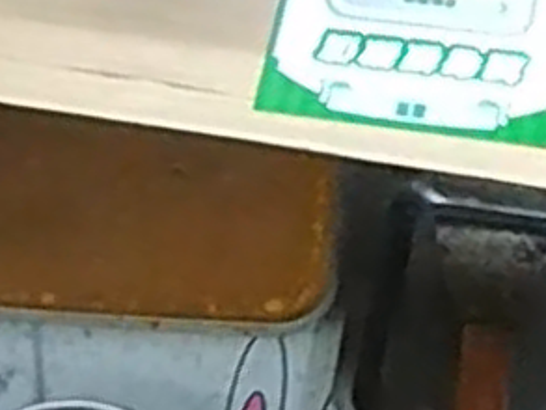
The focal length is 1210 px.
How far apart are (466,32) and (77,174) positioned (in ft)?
1.09

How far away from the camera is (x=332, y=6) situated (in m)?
0.52

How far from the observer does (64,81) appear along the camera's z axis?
50.6cm

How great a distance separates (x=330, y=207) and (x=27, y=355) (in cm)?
20.3

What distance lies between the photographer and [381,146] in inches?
18.82

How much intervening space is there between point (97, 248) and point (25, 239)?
1.89 inches

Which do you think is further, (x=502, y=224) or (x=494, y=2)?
(x=502, y=224)

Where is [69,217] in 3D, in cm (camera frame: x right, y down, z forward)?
(-12.6, 0.8, 75.1)

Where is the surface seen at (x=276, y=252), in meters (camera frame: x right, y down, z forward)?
(0.002, 0.028, 0.709)

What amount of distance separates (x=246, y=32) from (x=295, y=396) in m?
0.27

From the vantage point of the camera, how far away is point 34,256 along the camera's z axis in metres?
0.74

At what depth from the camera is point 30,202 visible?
0.76m

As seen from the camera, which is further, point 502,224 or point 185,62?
point 502,224

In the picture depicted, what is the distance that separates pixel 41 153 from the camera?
772 millimetres

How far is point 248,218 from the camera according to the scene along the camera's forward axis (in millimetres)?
725

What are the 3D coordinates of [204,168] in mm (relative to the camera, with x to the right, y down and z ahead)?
(-42, -22, 748)

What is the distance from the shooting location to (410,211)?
0.74 m

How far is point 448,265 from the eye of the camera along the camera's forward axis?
733 millimetres

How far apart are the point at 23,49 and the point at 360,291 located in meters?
0.28

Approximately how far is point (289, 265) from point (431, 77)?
233mm
